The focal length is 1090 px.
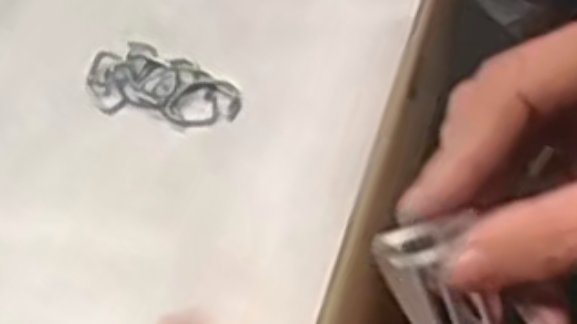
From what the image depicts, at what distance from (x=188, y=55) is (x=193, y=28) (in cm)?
1.5

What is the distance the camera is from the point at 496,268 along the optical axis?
0.27 meters

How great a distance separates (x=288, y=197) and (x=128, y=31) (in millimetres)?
106

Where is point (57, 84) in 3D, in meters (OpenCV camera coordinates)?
(-0.102, -0.034, 0.477)

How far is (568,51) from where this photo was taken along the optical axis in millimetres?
268

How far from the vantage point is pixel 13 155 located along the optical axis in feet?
1.53

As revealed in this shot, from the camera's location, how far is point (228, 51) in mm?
487

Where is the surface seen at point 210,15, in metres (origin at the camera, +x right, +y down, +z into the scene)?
(-0.036, -0.067, 0.494)

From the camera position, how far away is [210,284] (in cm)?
45.4

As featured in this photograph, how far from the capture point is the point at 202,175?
0.47 metres

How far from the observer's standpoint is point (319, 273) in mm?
451

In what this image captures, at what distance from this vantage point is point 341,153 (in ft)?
1.56

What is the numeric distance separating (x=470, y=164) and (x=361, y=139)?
20.5cm

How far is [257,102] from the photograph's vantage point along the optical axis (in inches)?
18.92

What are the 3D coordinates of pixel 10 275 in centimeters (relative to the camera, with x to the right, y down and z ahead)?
(-11.5, 4.7, 44.9)

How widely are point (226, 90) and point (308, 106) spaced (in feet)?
0.12
